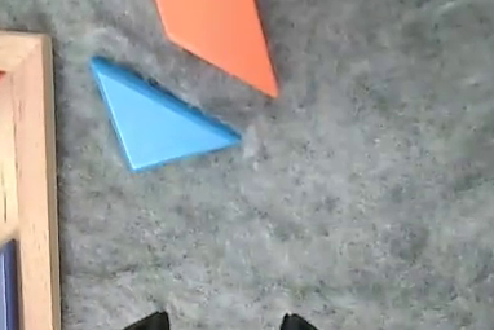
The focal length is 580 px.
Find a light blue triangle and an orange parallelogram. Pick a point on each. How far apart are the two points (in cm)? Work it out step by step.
Light blue triangle: at (158, 123), depth: about 16.7 cm
Orange parallelogram: at (206, 1), depth: about 15.5 cm
Offset in the image plane: about 3.3 cm
Depth offset = 16.7 - 15.5 = 1.2 cm
Straight-line distance = sqrt(offset in the image plane^2 + depth offset^2) = sqrt(3.3^2 + 1.2^2) = 3.5 cm
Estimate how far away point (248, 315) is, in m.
0.20
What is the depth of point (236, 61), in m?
0.16
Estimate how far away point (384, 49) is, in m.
0.17
